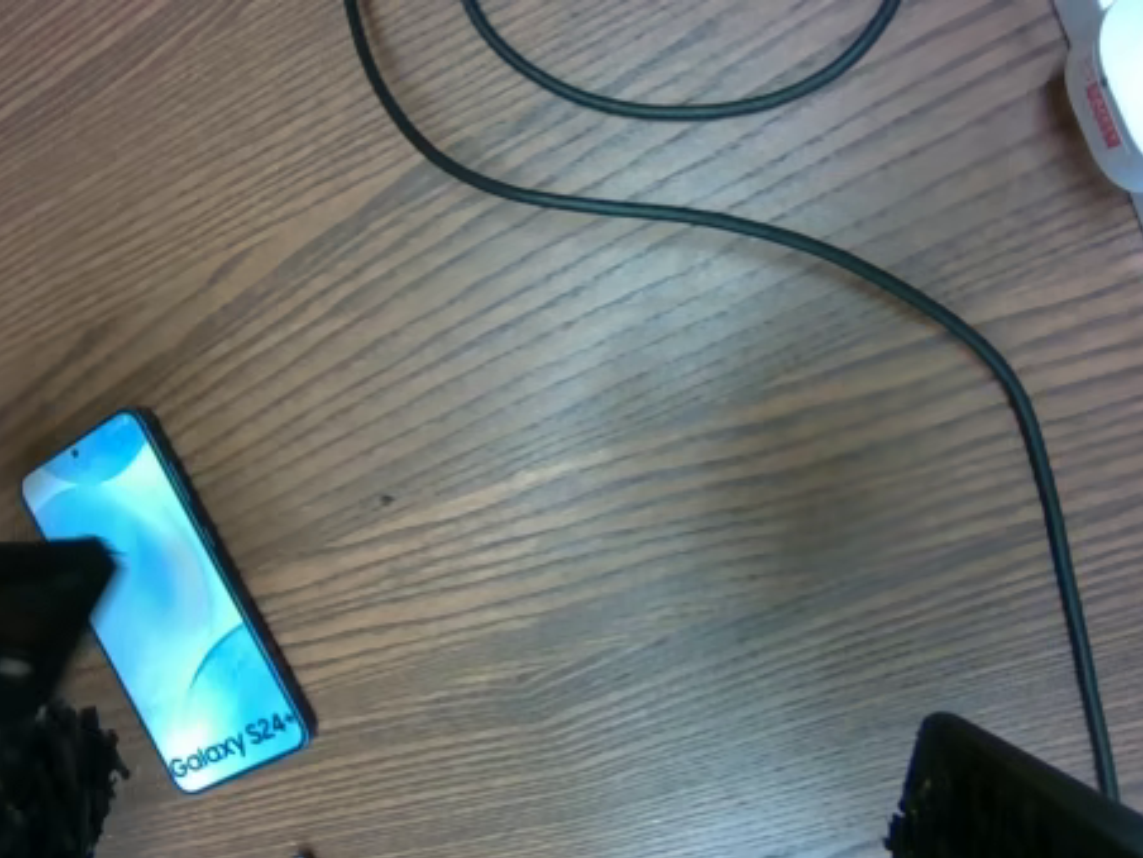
Measured end to end, the phone is approximately 15.4 centimetres.
